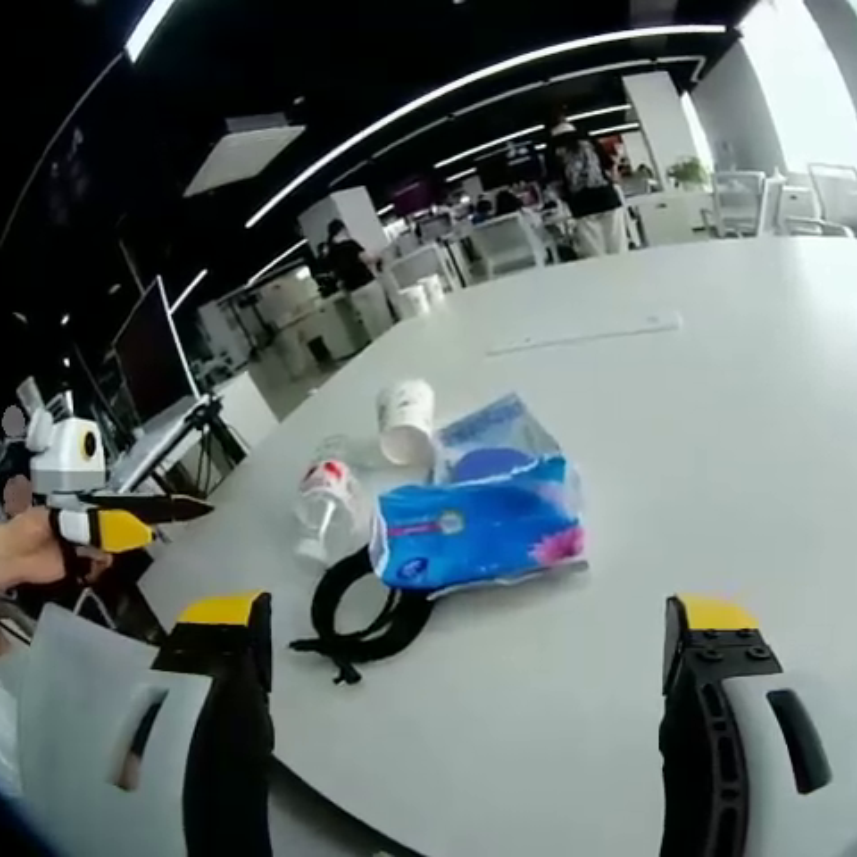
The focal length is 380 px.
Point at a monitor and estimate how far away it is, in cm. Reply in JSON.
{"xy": [149, 349], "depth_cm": 52.6}
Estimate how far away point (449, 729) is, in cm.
16.2
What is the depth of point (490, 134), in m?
4.08
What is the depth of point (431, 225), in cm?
328.0
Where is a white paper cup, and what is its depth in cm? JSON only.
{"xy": [406, 402], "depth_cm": 40.1}
